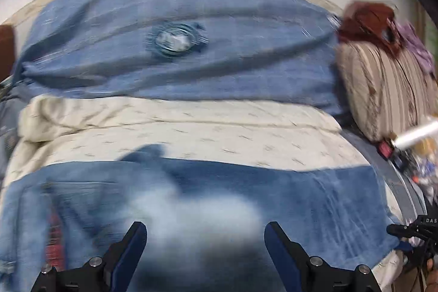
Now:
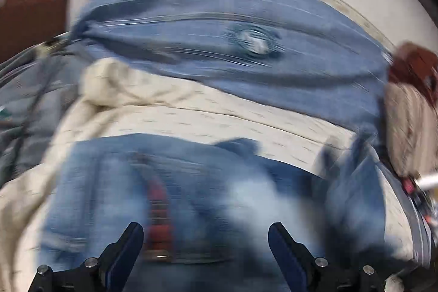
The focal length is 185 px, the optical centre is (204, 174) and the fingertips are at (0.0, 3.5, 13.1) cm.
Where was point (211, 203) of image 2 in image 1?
[104, 219]
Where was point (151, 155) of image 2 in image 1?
[55, 182]
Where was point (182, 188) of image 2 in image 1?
[77, 209]
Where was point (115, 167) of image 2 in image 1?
[28, 200]
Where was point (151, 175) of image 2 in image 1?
[50, 202]
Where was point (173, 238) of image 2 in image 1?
[65, 255]
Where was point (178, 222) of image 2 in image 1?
[70, 241]
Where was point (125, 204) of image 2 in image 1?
[34, 231]
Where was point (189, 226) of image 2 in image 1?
[79, 244]
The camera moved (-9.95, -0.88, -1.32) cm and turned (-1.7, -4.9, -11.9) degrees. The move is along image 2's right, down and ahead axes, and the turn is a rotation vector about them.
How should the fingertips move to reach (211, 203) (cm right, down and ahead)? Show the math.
In image 1: (104, 219)
Lens distortion: too large to triangulate
Depth by eye ≈ 18.5 cm
Right of the camera = (x - centre x) × depth / focal length = (211 - 204) × 18.5 / 185 = 0.7 cm
Down from the camera = (y - centre y) × depth / focal length = (203 - 174) × 18.5 / 185 = 2.9 cm
From the fingertips = (right, down, depth) - fingertips = (0.7, 2.9, 18.5) - (0.0, 3.5, 13.1) = (0.7, -0.6, 5.4) cm
If I closed now, would that point be between the fingertips? no
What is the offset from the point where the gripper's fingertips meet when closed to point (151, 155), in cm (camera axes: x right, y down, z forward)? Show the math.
In image 1: (55, 182)
Lens distortion: too large to triangulate
Depth by eye ≈ 18.8 cm
Right of the camera ≈ -5.6 cm
Down from the camera ≈ -2.0 cm
From the fingertips = (right, down, depth) - fingertips = (-5.6, -2.0, 18.8) - (0.0, 3.5, 13.1) = (-5.6, -5.5, 5.7) cm
If I closed now, would that point be between the fingertips? no
